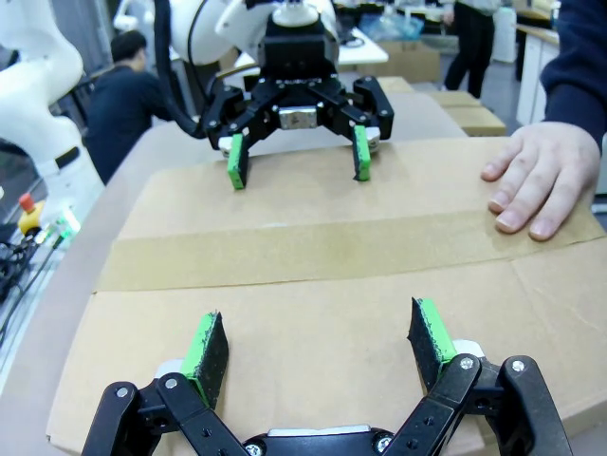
Say how far the spot at pixel 375,192 is from the spot at pixel 383,38. (Unit: centimeters) No need to be exact.
=> about 359 centimetres
Which one's nearer, the spot at pixel 375,192 or the spot at pixel 383,38?
=> the spot at pixel 375,192
When you look at this picture and think about how far things are from the camera, which would you say is nearer, the spot at pixel 57,59 or the spot at pixel 498,185?
=> the spot at pixel 498,185
For this image, determine the depth of the spot at pixel 170,353. (Unit: centimeters) No need to be exact.
=> about 14 centimetres
Using depth, how far is the spot at pixel 498,185 from the spot at pixel 57,59? (Unit: centimeters) No need to be exact.
=> about 71 centimetres
Could you estimate how far the spot at pixel 500,334 is from the camera? (Unit: centimeters) No need to be exact.
=> about 13 centimetres
If you stretched a string from the spot at pixel 452,376 straight to the spot at pixel 500,334, how long would it be? (Unit: centimeters) No need to be exact.
=> about 6 centimetres
